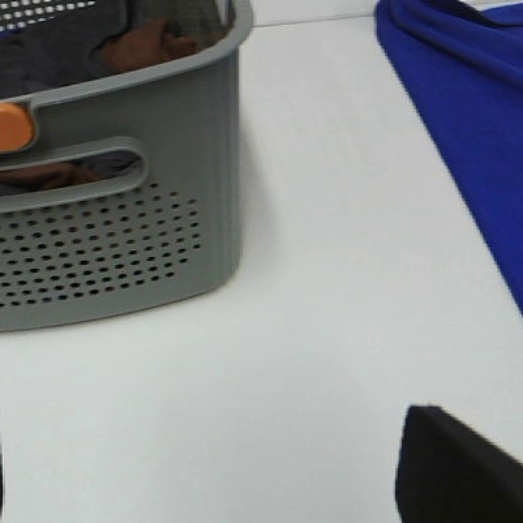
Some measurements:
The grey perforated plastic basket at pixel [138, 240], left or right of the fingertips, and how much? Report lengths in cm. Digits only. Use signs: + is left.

+3.3

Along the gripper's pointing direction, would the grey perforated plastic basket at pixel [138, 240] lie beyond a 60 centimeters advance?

No.

